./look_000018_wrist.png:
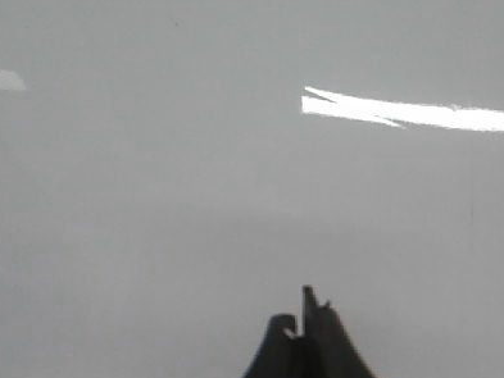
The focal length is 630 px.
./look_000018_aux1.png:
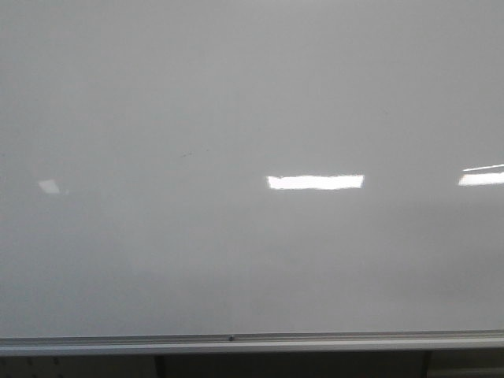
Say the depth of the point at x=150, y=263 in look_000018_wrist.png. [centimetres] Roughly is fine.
about 36 cm
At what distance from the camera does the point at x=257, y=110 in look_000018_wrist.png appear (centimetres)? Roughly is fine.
about 35 cm
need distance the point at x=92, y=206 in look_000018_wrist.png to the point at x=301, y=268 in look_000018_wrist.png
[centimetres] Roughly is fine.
about 12 cm
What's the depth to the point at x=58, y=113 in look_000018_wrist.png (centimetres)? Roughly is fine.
about 37 cm
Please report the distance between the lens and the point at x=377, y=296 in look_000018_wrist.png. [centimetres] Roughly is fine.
about 34 cm
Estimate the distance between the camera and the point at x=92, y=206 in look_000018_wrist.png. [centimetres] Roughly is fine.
about 37 cm
